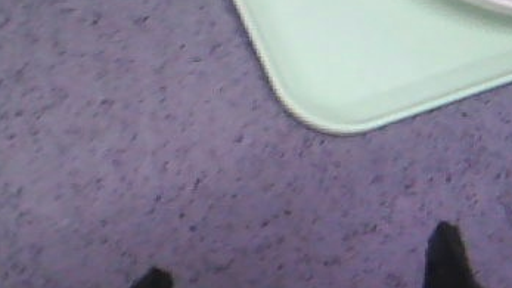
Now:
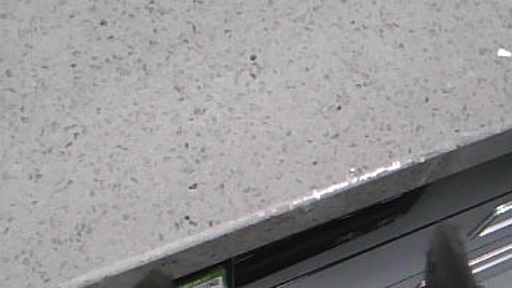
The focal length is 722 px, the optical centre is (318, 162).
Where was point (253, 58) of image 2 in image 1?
out of view
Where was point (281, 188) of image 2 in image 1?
out of view
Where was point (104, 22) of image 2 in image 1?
out of view
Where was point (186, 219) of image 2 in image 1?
out of view
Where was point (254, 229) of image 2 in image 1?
out of view
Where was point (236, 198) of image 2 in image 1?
out of view
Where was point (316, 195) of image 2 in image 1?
out of view
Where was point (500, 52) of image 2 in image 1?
out of view
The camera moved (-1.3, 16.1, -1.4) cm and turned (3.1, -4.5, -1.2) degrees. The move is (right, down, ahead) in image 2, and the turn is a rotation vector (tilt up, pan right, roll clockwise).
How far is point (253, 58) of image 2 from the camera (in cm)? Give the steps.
Same point in image 1: out of view, so can't triangulate
Estimated depth: about 29.0 cm
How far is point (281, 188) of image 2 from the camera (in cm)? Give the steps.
Same point in image 1: out of view, so can't triangulate
Estimated depth: about 27.0 cm
